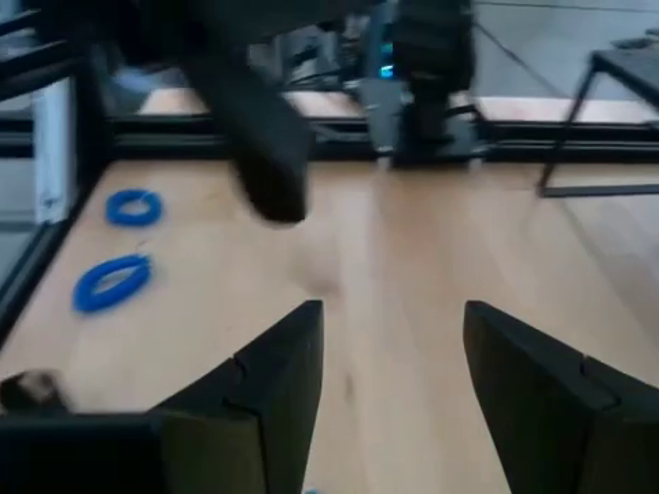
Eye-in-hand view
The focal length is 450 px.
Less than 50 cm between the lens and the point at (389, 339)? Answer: yep
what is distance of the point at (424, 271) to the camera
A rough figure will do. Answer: about 38 cm
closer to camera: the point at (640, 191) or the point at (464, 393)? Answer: the point at (464, 393)
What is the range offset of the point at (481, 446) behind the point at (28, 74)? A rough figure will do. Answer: about 13 cm
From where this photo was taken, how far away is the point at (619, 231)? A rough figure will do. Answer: about 43 cm
